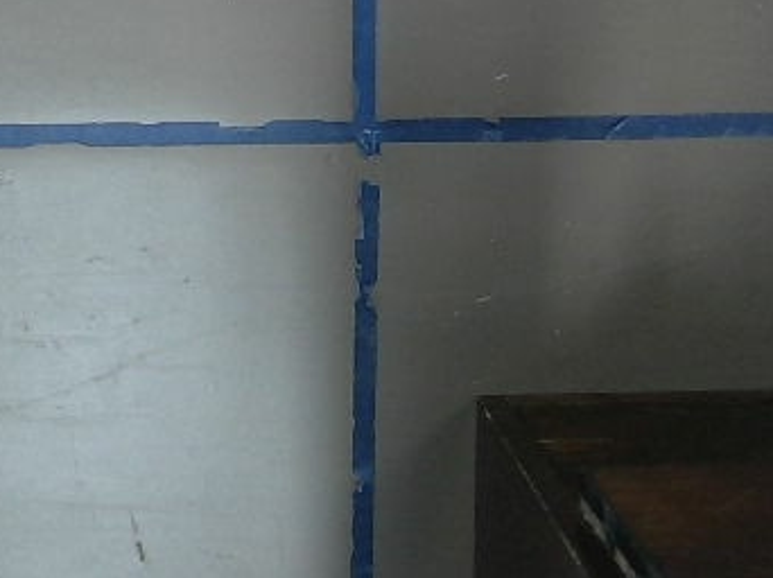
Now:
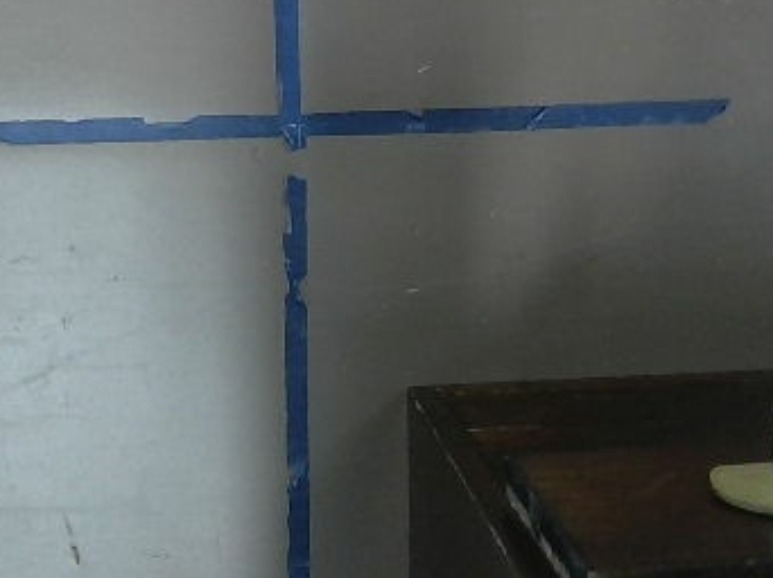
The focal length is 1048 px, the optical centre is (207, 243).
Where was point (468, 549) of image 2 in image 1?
[539, 561]
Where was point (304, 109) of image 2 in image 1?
[378, 115]
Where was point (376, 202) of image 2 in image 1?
[449, 209]
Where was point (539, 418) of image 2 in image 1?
[612, 431]
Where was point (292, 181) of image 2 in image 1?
[366, 187]
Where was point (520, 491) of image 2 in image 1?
[595, 503]
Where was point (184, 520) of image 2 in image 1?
[248, 522]
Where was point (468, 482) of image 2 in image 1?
[540, 492]
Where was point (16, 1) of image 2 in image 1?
[97, 5]
